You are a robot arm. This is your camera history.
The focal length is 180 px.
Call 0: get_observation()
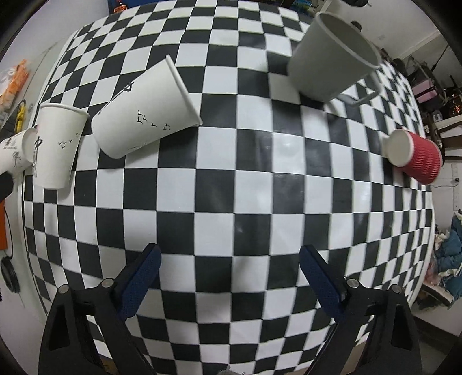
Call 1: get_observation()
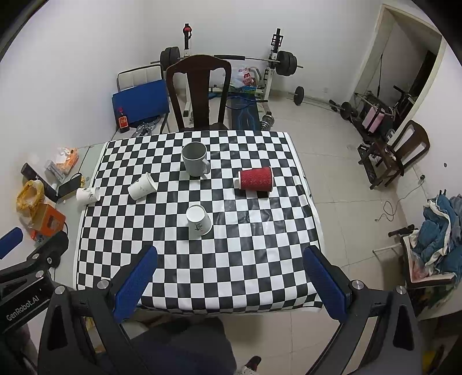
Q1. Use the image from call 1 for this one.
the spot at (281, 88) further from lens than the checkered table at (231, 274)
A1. Yes.

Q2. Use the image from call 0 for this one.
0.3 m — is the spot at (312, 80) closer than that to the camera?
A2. Yes.

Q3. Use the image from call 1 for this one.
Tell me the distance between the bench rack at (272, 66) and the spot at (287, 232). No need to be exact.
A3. 1.95 m.

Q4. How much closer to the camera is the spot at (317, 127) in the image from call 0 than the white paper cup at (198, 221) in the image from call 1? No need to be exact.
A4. 0.27 m.

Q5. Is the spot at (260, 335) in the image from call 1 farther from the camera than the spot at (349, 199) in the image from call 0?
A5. Yes.

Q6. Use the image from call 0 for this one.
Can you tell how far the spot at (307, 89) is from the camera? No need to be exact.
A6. 0.17 m.

